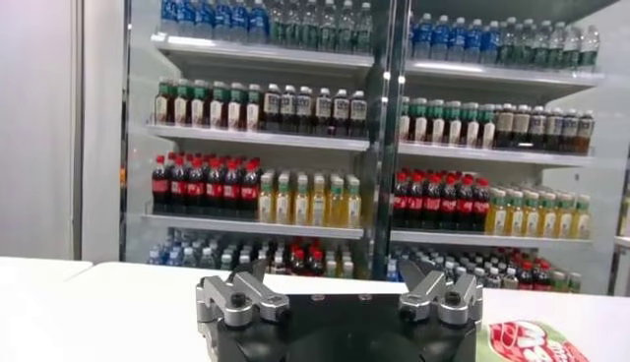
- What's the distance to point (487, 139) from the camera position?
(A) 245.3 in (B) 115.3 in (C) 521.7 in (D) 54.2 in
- D
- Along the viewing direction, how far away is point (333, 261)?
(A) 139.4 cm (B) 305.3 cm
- A
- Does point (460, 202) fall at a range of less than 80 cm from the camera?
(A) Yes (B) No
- B
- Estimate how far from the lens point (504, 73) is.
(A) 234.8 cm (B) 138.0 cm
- B
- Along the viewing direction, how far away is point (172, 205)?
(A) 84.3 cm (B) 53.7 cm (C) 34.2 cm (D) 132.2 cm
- D
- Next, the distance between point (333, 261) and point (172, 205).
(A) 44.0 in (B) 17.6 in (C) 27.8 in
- C
